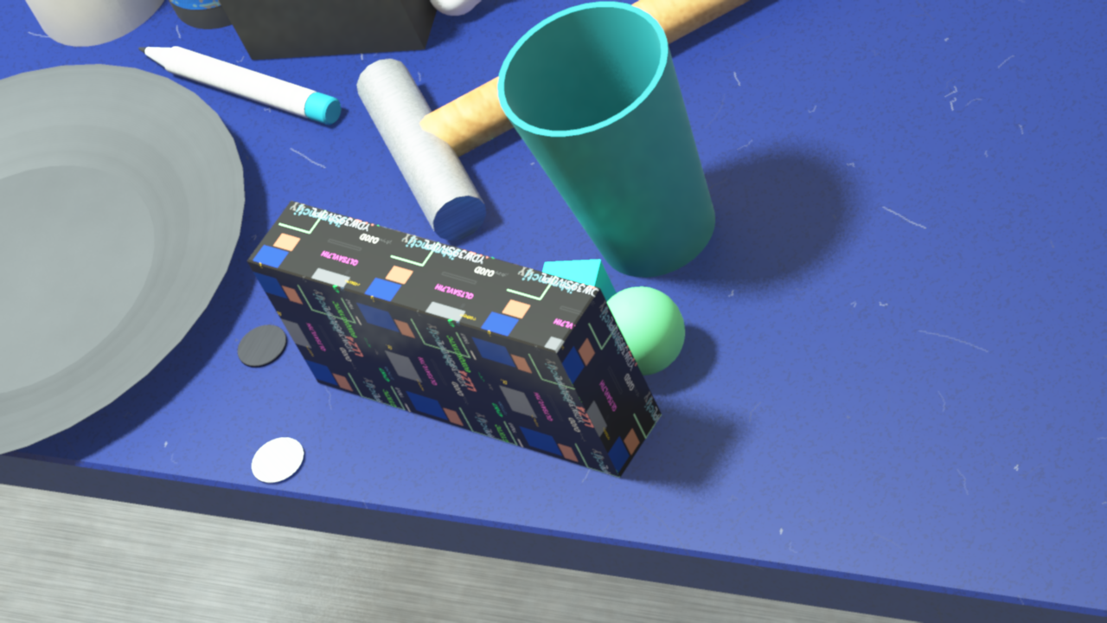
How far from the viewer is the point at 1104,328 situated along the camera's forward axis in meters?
1.768

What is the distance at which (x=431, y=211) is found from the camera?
191.4cm

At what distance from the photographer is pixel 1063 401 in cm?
175.0

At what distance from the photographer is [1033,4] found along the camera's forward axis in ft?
6.247

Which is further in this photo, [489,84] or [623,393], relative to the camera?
[489,84]

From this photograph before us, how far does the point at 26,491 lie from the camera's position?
9.568ft

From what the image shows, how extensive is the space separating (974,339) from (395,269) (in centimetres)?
25.6

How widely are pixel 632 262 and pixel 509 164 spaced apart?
0.367 ft

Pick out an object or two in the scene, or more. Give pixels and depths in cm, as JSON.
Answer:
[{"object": "marker", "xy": [247, 83], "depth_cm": 202.5}]

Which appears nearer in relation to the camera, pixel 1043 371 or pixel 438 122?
pixel 1043 371

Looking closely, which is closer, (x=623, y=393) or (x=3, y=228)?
(x=623, y=393)

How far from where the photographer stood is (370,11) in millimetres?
2002

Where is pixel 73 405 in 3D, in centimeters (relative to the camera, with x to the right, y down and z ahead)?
(-22.6, 4.4, 191.7)

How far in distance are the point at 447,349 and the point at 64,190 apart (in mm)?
320

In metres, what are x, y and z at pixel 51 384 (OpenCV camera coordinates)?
(-0.240, 0.035, 1.944)

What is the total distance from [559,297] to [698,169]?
0.420 ft

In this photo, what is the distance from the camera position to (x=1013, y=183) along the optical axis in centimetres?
183.8

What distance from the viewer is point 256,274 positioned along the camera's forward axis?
6.030ft
